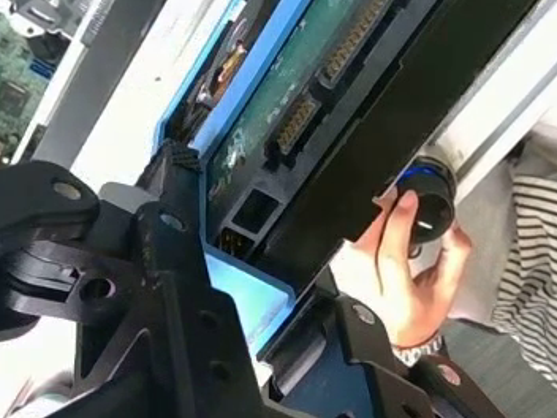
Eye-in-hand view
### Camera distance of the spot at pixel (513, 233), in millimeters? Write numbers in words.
Seven hundred ninety-four millimetres.

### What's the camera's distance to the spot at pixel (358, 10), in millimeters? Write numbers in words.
One hundred fifteen millimetres.

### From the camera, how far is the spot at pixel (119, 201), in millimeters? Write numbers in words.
One hundred twenty-one millimetres.

